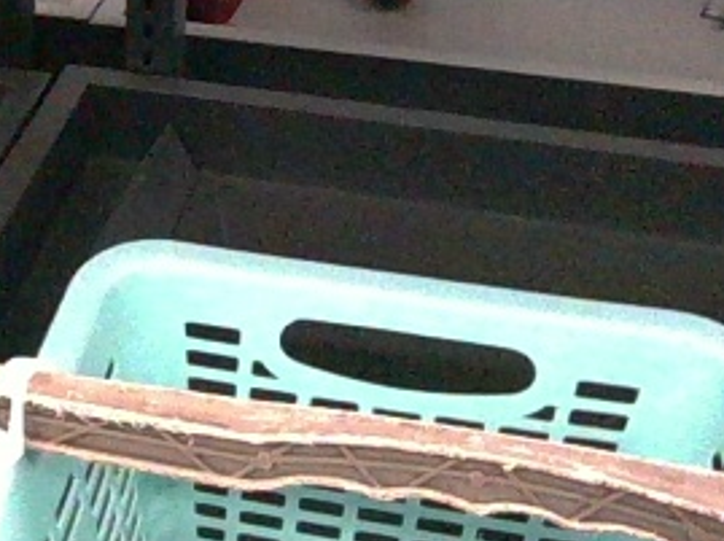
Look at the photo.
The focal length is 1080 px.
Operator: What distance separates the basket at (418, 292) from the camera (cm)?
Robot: 47.4 centimeters
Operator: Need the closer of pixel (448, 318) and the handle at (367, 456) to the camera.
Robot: the handle at (367, 456)
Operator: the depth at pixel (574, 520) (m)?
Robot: 0.325 meters
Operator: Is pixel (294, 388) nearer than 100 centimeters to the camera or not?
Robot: yes
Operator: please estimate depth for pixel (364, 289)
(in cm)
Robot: 47.3 centimeters
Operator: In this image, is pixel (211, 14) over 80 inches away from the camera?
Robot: no
